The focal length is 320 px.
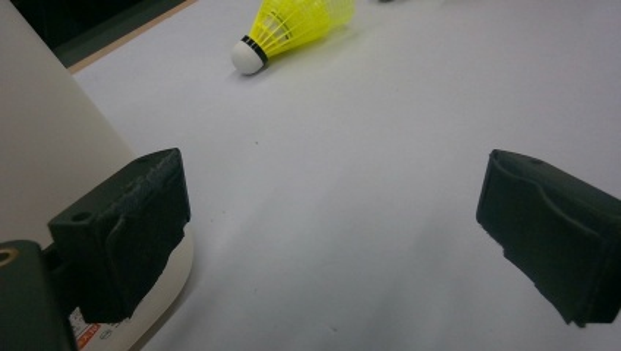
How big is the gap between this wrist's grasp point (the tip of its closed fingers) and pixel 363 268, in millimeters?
47

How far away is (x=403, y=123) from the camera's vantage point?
0.192 m

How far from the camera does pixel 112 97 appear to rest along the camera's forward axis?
0.975 ft

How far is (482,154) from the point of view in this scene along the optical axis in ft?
0.538

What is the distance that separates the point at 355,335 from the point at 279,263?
0.046 meters

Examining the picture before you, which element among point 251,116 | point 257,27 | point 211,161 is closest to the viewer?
point 211,161

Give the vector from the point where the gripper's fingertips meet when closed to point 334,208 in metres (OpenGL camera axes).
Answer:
(0.002, -0.014, -0.049)

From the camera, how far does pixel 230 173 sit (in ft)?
0.634

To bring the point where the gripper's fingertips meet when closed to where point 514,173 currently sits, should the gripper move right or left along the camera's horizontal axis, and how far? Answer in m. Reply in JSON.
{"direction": "right", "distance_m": 0.040}

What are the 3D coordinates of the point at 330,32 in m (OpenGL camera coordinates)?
(0.018, 0.133, -0.295)

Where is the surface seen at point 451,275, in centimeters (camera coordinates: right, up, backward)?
(5.6, -4.0, -12.6)

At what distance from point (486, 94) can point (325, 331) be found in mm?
166

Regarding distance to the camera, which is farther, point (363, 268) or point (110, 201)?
point (363, 268)

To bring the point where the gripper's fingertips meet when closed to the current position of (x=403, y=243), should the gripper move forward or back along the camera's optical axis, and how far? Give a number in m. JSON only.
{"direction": "forward", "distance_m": 0.029}

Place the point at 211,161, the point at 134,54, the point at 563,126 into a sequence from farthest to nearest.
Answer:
the point at 134,54 → the point at 211,161 → the point at 563,126

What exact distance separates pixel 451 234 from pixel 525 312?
3.7 centimetres

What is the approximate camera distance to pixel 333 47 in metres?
0.273

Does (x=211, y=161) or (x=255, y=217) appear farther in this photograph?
(x=211, y=161)

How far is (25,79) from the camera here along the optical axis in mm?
90

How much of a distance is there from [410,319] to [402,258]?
2.5 centimetres

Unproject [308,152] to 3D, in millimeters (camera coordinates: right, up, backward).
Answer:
(-1, 14, -191)

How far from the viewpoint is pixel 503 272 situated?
0.123m

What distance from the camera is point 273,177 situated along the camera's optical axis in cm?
18.3

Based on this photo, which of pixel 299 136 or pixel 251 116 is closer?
pixel 299 136

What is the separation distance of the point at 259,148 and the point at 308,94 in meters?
0.060

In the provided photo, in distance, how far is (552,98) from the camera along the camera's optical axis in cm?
18.0

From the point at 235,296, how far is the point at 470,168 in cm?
12.9
